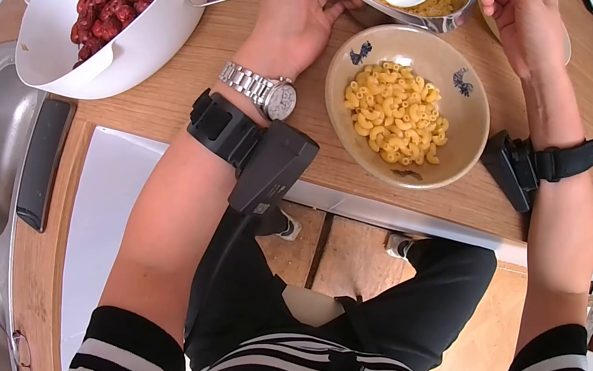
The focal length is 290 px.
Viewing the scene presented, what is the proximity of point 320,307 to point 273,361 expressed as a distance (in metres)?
0.334

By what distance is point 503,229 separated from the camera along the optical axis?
22.5cm

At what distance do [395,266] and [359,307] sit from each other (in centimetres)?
51.8

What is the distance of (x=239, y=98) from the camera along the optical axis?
0.652 feet

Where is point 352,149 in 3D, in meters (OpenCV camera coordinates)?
(0.037, -0.023, 0.190)

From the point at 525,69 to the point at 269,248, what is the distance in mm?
917

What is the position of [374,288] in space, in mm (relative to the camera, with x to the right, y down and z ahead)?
(268, 353, 942)

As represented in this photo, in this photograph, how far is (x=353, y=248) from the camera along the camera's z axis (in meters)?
0.965

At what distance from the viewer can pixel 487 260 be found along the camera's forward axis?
1.577 feet

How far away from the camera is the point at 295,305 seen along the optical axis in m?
0.526

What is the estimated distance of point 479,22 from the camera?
0.243m

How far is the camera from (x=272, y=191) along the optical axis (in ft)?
0.657

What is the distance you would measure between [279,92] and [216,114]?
48 mm

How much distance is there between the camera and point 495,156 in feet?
0.656

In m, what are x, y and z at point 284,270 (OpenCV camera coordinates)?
(-0.039, 0.289, 0.973)

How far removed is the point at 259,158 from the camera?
0.196 m
